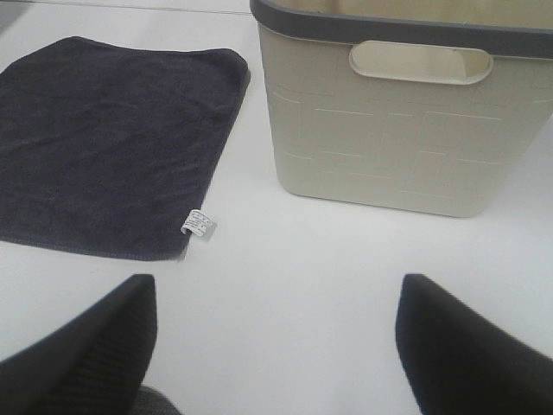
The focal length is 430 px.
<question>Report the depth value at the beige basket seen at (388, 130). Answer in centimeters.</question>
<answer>Roughly 33.9 centimeters from the viewpoint.</answer>
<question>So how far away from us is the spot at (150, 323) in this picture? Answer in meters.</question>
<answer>0.114 meters or so.</answer>
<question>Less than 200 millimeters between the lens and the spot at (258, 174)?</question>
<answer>No.</answer>
